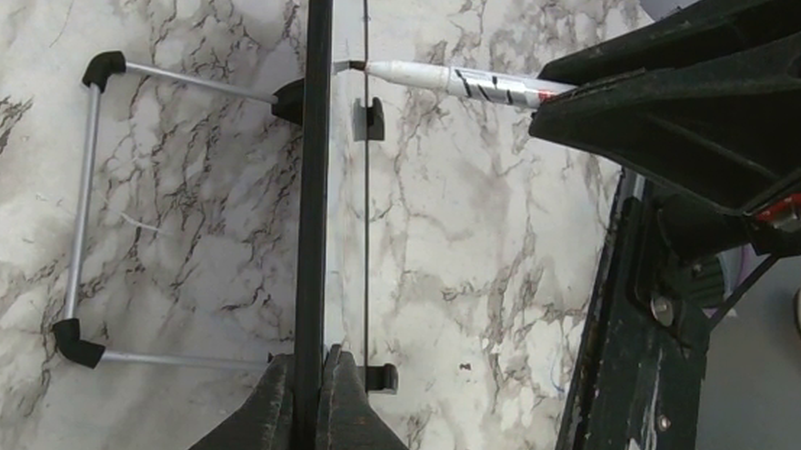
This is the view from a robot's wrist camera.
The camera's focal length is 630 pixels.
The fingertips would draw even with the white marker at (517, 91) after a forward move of 11 centimetres.
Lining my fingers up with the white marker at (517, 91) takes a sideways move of 7 centimetres to the right.
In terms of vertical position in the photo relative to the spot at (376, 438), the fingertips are further up.
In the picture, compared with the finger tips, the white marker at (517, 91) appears higher.
